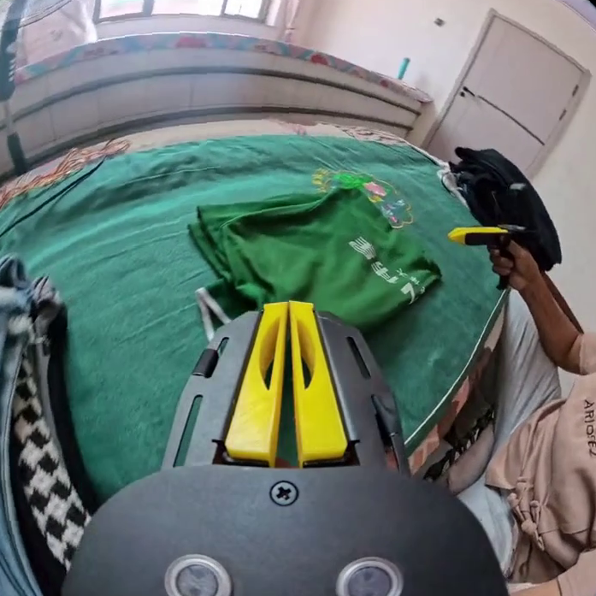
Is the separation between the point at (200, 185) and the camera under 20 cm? no
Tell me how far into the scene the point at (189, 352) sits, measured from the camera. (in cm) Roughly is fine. 25 cm
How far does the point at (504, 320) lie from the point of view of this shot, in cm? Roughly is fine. 50 cm
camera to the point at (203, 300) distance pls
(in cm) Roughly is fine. 29 cm
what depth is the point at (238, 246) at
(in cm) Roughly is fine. 33 cm
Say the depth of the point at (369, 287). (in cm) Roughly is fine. 36 cm
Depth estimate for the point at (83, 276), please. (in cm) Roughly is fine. 27 cm
